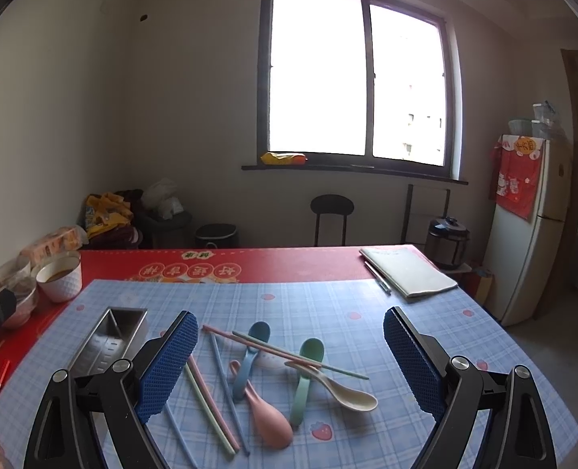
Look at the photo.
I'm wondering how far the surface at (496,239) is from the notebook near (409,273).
4.7 ft
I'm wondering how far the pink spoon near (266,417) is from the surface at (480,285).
5.9 ft
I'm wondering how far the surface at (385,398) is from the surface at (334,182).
4.2 ft
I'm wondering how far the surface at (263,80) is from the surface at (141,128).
2.6 ft
